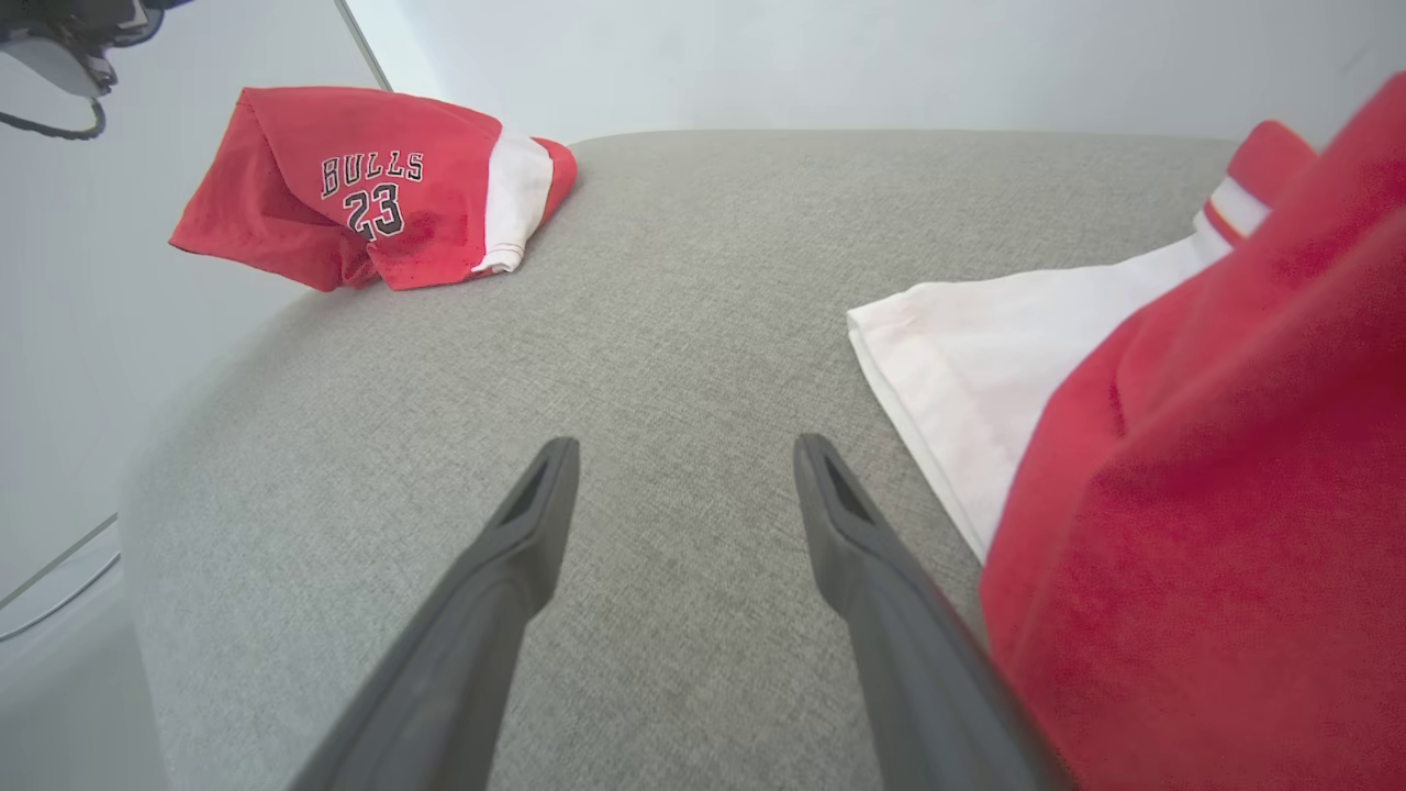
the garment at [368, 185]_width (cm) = 12.6
